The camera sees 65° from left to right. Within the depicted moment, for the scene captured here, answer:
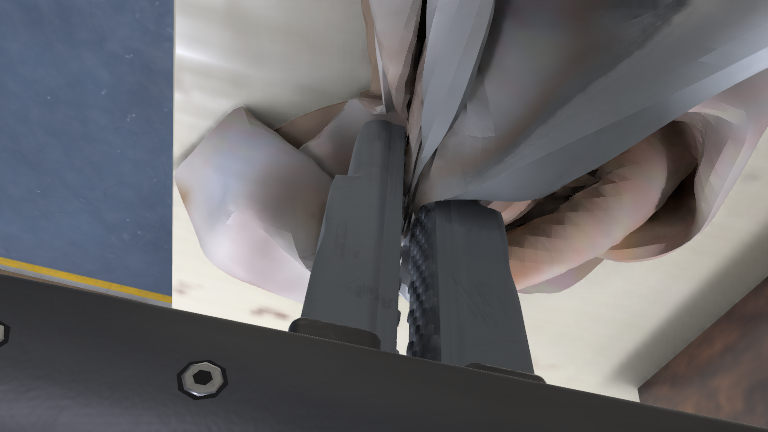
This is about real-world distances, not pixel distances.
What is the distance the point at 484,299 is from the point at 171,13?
1155 millimetres

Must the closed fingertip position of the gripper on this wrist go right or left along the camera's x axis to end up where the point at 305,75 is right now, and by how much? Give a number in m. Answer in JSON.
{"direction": "left", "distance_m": 0.024}

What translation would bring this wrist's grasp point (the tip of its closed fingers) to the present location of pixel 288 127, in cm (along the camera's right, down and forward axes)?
(-3.0, -0.9, 0.1)

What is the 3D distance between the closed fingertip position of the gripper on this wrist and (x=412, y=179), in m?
0.026

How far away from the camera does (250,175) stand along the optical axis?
145 mm

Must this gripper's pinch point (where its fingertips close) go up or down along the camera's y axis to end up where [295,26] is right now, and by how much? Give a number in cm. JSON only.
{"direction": "up", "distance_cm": 2.8}

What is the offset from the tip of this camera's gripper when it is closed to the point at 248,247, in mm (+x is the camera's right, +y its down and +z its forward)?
(-40, 21, 0)

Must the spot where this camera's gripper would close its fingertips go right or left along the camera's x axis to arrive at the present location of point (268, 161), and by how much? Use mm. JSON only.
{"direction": "left", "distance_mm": 34}

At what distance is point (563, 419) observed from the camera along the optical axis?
0.214 feet

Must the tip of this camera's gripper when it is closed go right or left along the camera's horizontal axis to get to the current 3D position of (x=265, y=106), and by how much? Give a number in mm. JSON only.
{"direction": "left", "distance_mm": 35}

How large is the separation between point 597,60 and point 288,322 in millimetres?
152

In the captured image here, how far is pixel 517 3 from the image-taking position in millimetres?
120

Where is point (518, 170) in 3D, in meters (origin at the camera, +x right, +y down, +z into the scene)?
(0.023, -0.008, 0.105)

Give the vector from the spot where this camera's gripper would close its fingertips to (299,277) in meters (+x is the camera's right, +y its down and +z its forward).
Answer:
(-0.028, 0.029, 0.006)

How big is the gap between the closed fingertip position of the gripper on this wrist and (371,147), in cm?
2.2

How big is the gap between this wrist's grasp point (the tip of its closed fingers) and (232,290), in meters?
0.094

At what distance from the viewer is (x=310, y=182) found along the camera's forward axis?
14.7 centimetres

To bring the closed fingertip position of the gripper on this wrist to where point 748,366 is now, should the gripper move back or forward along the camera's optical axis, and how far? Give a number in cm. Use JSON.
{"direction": "forward", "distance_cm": 2.6}

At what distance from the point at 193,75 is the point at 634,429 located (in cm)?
12.1

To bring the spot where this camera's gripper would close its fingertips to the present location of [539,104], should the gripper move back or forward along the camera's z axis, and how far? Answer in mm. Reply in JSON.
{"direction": "back", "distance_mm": 34}
